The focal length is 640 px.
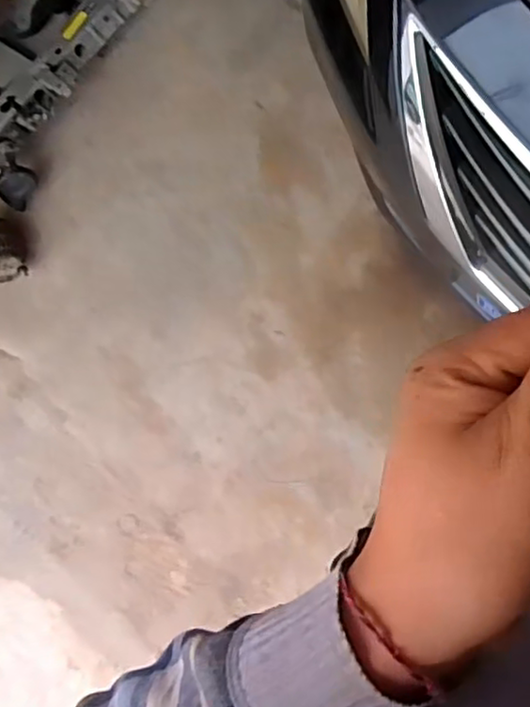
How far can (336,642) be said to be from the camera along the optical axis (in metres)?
0.20

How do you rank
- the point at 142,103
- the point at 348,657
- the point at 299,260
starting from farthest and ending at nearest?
the point at 142,103 > the point at 299,260 > the point at 348,657

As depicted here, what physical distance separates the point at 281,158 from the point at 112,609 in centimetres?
105.9

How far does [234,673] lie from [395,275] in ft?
3.90

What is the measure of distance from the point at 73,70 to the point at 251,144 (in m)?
0.43

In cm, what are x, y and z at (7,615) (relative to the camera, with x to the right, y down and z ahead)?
(-55.9, 59.2, 158.9)

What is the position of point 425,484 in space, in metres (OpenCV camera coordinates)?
(0.048, 0.039, 0.183)

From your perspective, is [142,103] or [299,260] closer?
[299,260]

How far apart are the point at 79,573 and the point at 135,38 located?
123.5 centimetres

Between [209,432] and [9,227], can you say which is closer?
[209,432]

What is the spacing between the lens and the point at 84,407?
1.58 m

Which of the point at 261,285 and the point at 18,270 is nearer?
the point at 261,285

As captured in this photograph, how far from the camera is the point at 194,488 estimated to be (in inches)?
58.44

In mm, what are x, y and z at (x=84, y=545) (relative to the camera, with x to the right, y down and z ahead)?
(-387, 431, 1543)

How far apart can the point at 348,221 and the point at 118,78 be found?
2.141 feet

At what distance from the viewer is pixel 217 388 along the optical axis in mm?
1467

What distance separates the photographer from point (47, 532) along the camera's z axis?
1574mm

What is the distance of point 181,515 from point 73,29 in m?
1.12

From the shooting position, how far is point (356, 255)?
1.39 metres

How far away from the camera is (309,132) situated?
1.45 meters

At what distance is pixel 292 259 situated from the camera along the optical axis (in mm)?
1436

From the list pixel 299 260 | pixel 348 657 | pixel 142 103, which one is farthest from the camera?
pixel 142 103

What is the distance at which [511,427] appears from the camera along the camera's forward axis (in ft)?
0.57
